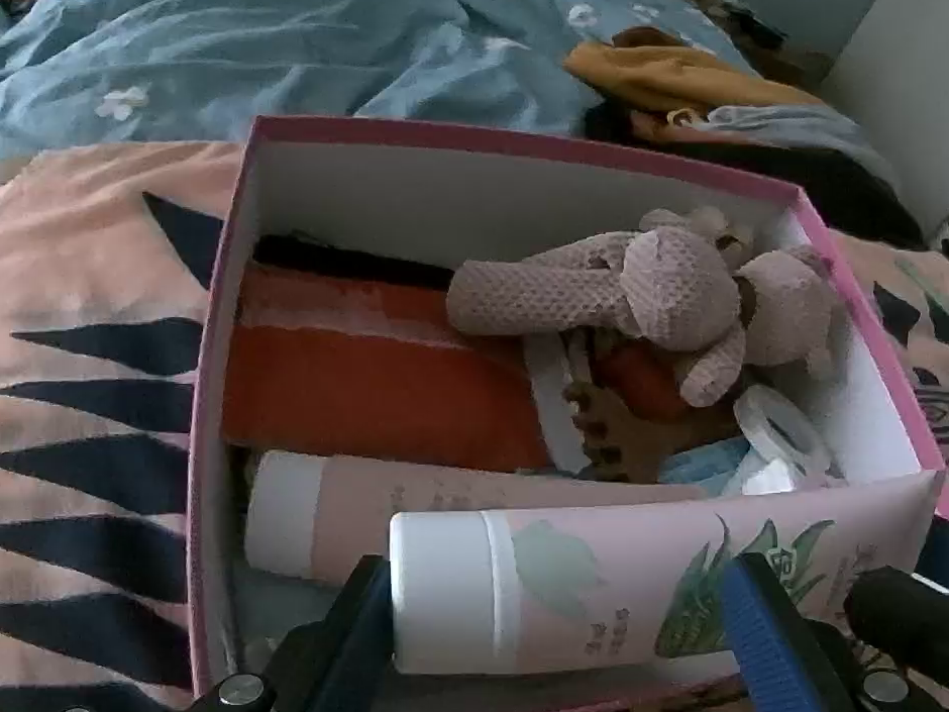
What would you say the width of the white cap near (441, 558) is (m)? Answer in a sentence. The width of the white cap near (441, 558) is 0.018 m.
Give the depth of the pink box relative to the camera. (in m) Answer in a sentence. The z-distance from the camera to the pink box is 0.283 m.
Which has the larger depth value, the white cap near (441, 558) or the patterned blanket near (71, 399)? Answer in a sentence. When the white cap near (441, 558) and the patterned blanket near (71, 399) are compared by camera distance, the farther is the patterned blanket.
